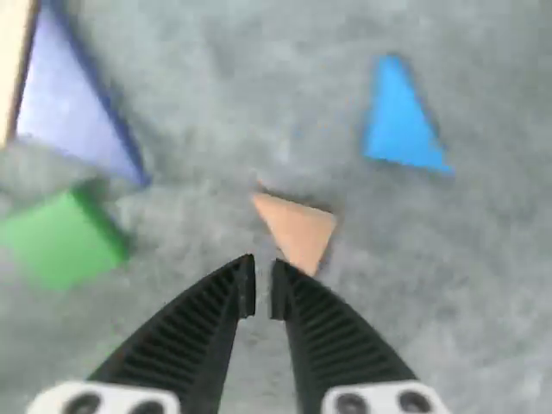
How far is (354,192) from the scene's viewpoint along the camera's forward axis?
161mm

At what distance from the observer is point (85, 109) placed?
0.467ft

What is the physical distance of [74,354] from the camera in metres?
0.19

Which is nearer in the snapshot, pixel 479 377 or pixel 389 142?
pixel 389 142

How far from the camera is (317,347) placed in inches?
3.57

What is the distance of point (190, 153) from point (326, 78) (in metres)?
0.06

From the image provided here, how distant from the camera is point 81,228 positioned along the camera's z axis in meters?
0.15

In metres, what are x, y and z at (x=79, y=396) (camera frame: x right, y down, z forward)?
(-0.035, 0.035, 0.071)

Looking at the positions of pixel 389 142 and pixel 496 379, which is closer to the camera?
pixel 389 142

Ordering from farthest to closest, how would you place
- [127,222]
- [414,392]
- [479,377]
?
[479,377]
[127,222]
[414,392]

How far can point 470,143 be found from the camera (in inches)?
6.12

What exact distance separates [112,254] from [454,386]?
185 millimetres

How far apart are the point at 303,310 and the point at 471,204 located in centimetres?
10.2

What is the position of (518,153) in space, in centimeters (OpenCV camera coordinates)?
(9.9, -2.0, 15.8)

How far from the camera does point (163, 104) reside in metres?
0.14

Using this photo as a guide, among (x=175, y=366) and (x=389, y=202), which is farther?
(x=389, y=202)

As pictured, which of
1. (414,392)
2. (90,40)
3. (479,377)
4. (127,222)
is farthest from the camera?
(479,377)

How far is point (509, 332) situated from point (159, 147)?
7.37 inches

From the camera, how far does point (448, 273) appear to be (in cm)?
17.9

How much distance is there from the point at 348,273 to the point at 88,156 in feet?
0.39

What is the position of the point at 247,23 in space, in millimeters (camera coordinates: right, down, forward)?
(-8, -61, 134)

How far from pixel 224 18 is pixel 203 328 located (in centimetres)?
10.0

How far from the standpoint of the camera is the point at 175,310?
0.10 meters
